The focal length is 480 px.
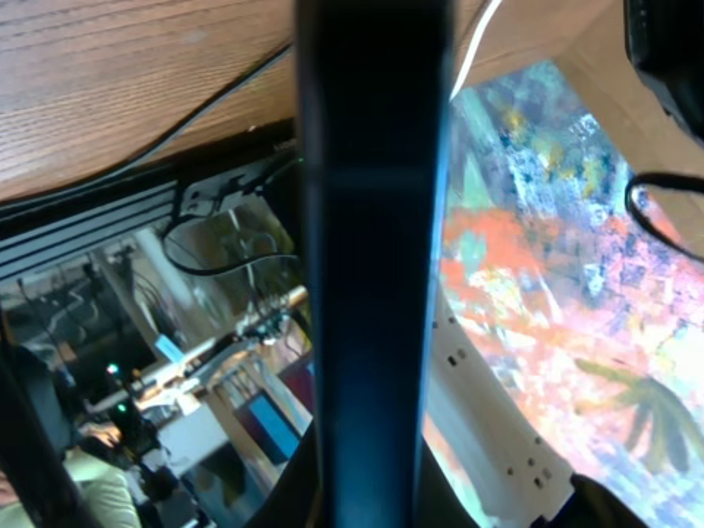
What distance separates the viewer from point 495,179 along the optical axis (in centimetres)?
95.3

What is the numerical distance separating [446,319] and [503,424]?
87 millimetres

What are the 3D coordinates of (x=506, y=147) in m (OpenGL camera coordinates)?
(0.298, 0.224, -0.902)

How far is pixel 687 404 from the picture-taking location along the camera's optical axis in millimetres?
820

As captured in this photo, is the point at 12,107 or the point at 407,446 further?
the point at 12,107

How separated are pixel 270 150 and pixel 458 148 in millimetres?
701

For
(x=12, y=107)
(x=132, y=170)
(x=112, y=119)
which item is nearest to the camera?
(x=12, y=107)

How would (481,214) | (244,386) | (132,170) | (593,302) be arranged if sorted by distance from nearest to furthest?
1. (132,170)
2. (593,302)
3. (481,214)
4. (244,386)

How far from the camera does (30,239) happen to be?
29.7 centimetres

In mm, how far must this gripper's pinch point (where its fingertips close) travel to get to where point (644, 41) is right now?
169

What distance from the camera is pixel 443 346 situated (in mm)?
353

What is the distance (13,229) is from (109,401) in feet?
3.585

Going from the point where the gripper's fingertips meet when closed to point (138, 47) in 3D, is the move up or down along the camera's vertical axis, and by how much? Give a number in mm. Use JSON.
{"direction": "up", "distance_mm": 140}

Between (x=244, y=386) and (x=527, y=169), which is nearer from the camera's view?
(x=527, y=169)

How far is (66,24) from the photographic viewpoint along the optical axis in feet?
0.668

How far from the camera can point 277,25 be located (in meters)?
0.283

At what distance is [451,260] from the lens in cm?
115.0

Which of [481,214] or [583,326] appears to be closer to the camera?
[583,326]

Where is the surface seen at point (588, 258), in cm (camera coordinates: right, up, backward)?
(43.6, 1.0, -85.6)

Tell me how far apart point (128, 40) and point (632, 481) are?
3.883 feet

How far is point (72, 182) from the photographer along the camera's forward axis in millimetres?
304

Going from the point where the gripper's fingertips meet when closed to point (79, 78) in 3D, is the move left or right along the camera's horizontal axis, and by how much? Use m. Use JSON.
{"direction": "left", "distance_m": 0.134}

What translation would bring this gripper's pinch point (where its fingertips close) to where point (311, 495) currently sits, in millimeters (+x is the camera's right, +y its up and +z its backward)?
(-8, 4, 32)

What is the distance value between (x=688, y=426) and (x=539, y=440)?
701 mm

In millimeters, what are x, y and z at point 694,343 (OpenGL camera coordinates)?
(571, -133, -764)

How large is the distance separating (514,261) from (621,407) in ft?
1.174

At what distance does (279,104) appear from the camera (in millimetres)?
367
